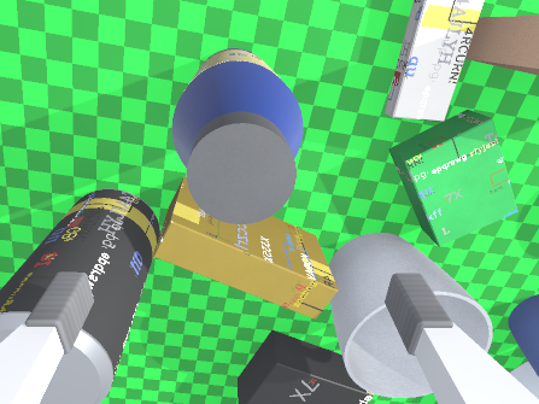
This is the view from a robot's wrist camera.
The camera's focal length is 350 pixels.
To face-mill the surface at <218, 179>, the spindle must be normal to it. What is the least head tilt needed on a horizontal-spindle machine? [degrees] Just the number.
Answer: 90
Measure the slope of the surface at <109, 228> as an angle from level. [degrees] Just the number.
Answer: 90
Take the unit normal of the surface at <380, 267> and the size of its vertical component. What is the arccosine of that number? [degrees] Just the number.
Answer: 84
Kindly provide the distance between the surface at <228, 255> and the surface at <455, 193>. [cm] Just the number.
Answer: 15.5
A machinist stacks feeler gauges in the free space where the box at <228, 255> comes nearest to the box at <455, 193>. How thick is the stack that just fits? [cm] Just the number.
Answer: 7.3
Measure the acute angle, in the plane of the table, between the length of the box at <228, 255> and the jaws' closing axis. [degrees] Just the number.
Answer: 27
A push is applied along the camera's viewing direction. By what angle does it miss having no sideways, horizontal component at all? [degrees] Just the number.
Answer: 29
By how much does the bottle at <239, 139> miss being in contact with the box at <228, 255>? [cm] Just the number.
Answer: 4.4
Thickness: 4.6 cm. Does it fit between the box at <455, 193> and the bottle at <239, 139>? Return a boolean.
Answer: true
